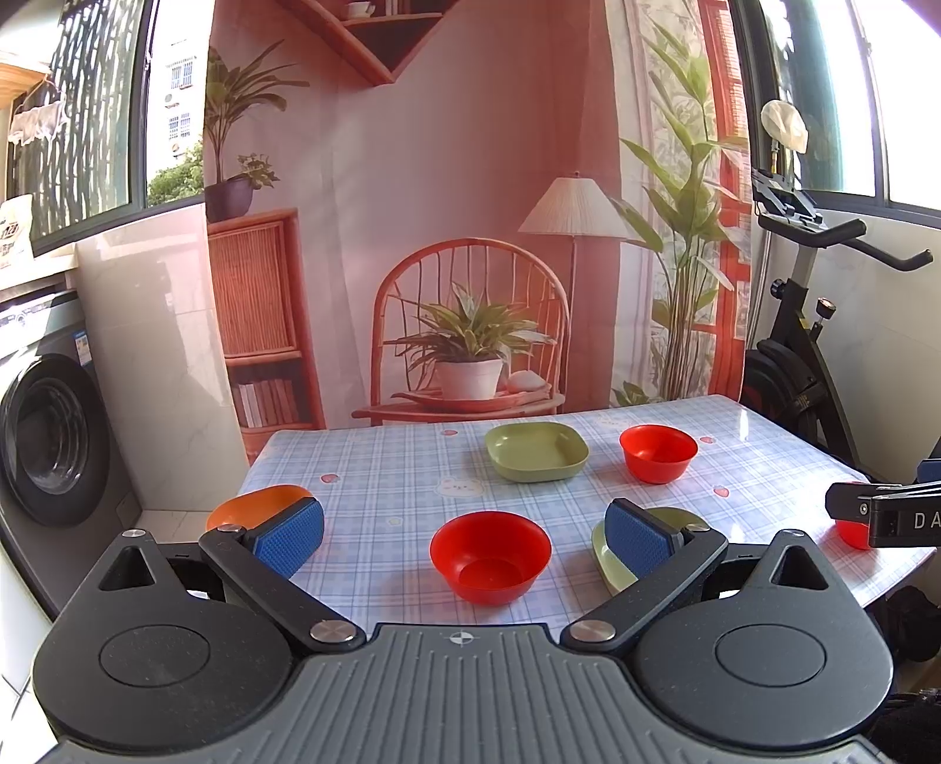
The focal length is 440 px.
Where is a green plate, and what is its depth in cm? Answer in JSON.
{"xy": [527, 452], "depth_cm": 68.5}
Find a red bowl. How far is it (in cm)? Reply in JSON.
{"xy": [488, 555], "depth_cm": 45.3}
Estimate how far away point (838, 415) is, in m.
0.764
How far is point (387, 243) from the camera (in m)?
0.815
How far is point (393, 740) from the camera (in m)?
0.039
